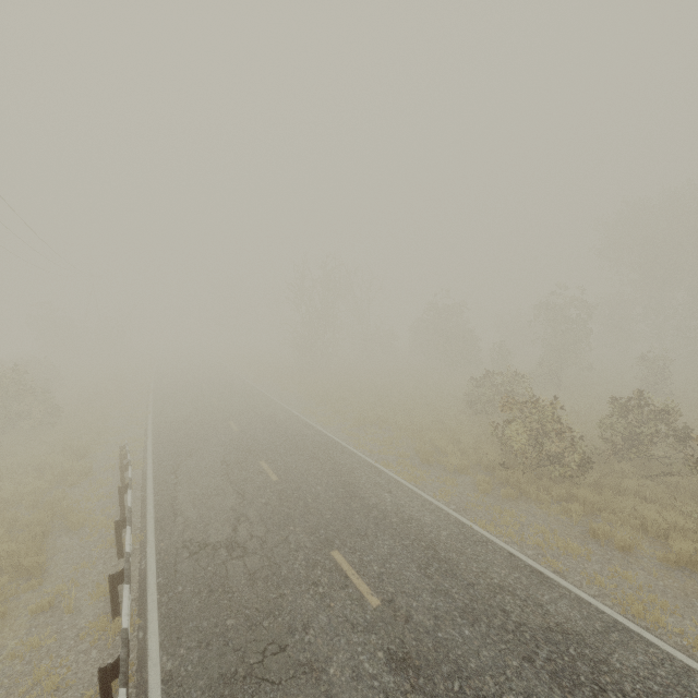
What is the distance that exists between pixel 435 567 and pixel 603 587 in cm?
337

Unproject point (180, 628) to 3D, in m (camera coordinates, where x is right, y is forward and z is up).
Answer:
(-3.01, 6.24, -5.00)

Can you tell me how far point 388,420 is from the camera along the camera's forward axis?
1745 cm

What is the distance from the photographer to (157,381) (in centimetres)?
3072

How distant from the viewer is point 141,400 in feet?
79.3

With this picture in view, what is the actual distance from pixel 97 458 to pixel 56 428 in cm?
533

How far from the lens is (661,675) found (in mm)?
5246

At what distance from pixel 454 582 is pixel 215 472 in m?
8.59

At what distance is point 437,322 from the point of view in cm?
3419

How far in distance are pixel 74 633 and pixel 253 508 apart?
4247 millimetres

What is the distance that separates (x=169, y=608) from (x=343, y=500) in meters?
4.86

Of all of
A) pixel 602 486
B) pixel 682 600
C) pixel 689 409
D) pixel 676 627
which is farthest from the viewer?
pixel 689 409

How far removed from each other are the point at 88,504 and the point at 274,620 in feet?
26.7

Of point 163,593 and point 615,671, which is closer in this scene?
point 615,671

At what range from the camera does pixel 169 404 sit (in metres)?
22.3

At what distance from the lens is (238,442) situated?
1511cm

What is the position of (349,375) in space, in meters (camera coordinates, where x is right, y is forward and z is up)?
(0.05, 29.84, -2.28)

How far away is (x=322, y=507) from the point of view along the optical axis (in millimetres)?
9859

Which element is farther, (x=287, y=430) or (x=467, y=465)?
(x=287, y=430)

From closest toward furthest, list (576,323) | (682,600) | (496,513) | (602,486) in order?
(682,600) < (496,513) < (602,486) < (576,323)

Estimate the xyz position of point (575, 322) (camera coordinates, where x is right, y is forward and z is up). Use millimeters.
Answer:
(17325, 26719, 2046)

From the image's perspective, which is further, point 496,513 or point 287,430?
point 287,430
